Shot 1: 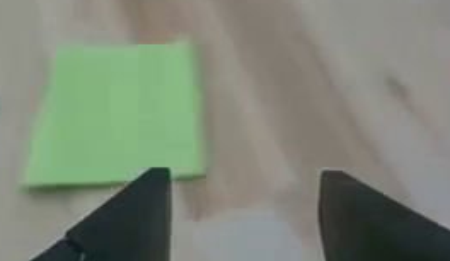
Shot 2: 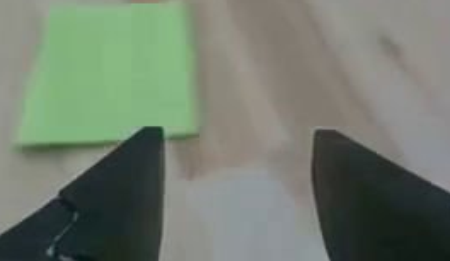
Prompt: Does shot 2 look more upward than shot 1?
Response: no

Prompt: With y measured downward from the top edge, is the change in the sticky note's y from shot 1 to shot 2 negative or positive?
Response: negative

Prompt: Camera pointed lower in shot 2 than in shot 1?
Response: yes

